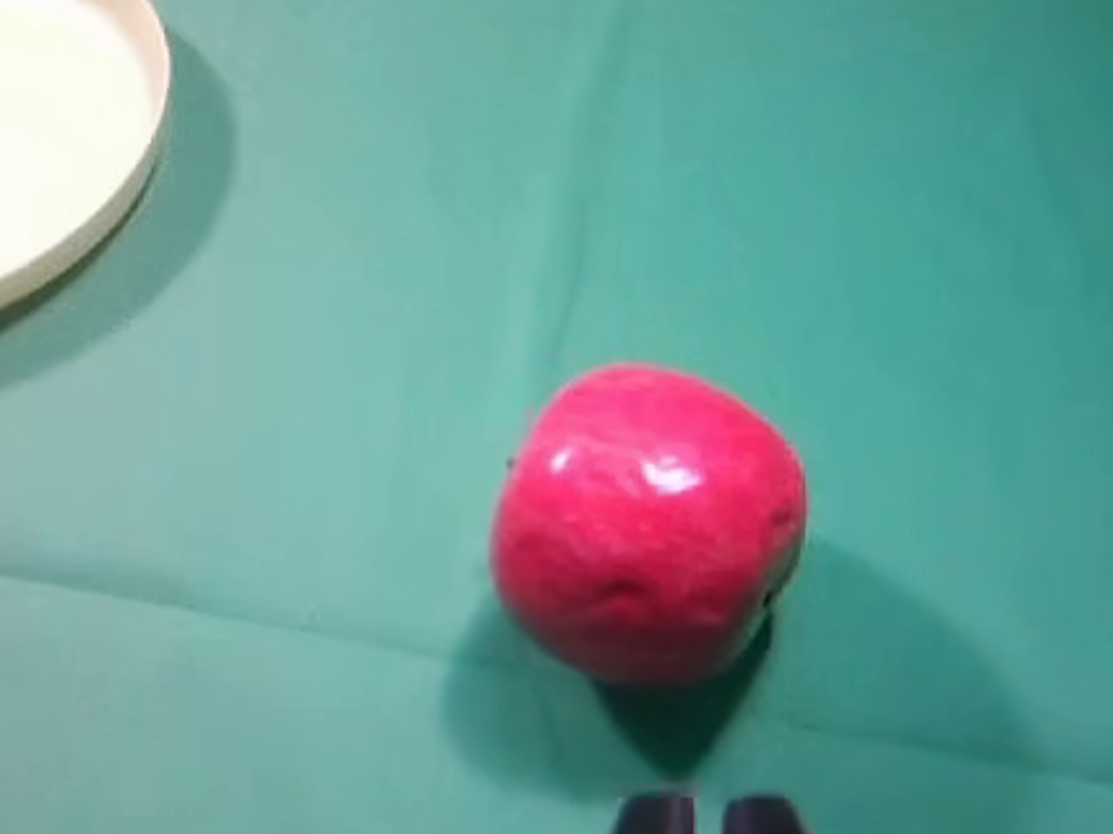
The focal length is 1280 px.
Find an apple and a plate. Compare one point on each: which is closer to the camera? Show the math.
Apple: pixel (652, 506), depth ≈ 29.5 cm
Plate: pixel (14, 50), depth ≈ 46.0 cm
Compare the depths: 29.5 < 46.0
Answer: apple
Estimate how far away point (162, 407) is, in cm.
39.2
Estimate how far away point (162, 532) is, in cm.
37.1
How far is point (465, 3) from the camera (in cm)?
48.4
